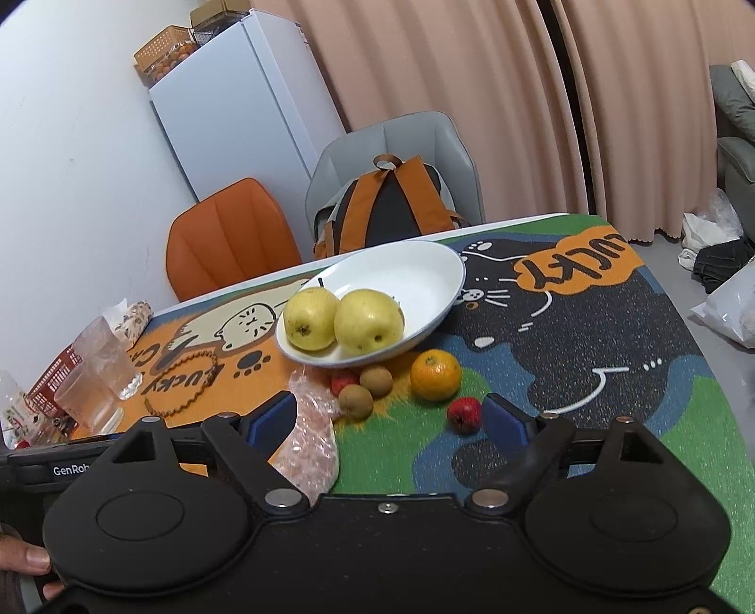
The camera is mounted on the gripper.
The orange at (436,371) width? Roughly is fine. Around 4 centimetres.
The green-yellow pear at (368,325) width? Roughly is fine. Around 6 centimetres.
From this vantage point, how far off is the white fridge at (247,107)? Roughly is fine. Around 95 centimetres.
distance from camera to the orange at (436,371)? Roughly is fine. Around 25 centimetres.
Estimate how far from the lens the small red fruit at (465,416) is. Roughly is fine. Around 22 centimetres.
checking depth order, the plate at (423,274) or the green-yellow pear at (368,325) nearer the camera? The green-yellow pear.
